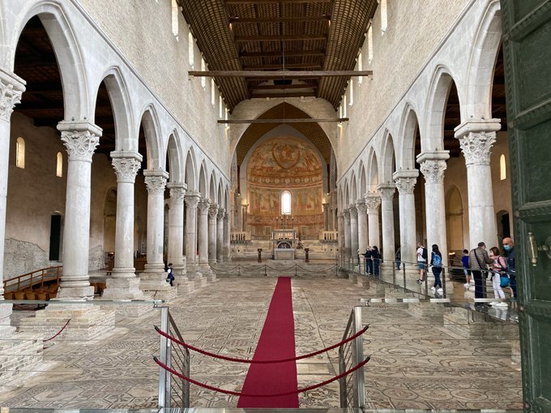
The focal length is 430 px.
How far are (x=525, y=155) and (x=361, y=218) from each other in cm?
2287

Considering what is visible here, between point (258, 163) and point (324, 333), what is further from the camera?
point (258, 163)

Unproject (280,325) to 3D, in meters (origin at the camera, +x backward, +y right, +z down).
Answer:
(-9.75, 0.12, 2.67)

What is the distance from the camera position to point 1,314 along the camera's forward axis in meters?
6.48

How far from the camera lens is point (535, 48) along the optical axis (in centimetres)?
256

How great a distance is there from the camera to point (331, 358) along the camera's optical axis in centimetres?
702

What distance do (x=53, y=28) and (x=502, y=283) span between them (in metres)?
10.4

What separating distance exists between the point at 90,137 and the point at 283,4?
14741 mm

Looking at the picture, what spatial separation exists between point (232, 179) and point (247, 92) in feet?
38.0

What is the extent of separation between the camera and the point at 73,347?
25.8 ft

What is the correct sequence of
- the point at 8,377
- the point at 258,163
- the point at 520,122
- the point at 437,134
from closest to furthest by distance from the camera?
the point at 520,122, the point at 8,377, the point at 437,134, the point at 258,163

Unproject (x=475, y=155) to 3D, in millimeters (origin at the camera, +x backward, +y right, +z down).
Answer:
(-9781, 4504, -1142)

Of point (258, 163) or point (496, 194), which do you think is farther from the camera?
point (258, 163)

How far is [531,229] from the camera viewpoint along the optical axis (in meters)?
2.60

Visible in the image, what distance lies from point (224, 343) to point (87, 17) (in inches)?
302

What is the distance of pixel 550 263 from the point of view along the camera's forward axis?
246cm

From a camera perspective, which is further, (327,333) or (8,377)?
(327,333)

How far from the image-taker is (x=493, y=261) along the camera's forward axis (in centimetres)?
891

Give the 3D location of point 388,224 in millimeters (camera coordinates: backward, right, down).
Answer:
(-19266, 5020, 810)

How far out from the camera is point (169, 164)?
18906 millimetres

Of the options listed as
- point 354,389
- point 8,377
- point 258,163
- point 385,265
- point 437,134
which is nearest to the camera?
point 354,389

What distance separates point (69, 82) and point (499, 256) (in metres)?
9.82

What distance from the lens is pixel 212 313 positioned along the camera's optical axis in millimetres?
11594
